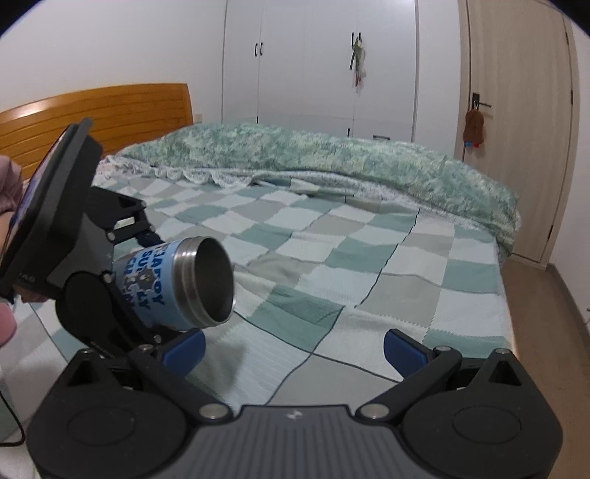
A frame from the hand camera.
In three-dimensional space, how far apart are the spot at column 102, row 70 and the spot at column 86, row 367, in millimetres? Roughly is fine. distance from the spot at column 102, row 70 to the spot at column 86, row 367 is roughly 2093 millimetres
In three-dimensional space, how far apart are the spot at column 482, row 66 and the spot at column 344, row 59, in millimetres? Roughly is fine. distance from the spot at column 482, row 66 to the spot at column 344, row 59 is roughly 975 millimetres
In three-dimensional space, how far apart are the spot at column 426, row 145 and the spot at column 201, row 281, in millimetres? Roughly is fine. distance from the spot at column 426, row 145 to the spot at column 201, row 281 is roughly 1842 millimetres
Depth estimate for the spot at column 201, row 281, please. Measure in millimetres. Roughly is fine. The range from the camera to the spot at column 201, row 281 is 226 millimetres.
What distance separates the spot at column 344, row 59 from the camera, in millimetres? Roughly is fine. Relative to the camera, the spot at column 344, row 59 sits at a depth of 1534 millimetres.
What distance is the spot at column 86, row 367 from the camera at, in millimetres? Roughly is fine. From where the picture was taken, the spot at column 86, row 367 is about 67 millimetres away.
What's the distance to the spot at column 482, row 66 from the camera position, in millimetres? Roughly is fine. The camera's distance to the spot at column 482, row 66 comes out to 1099 millimetres.
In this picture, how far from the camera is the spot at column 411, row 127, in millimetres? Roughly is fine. The image puts the spot at column 411, row 127 at a depth of 1568 millimetres.
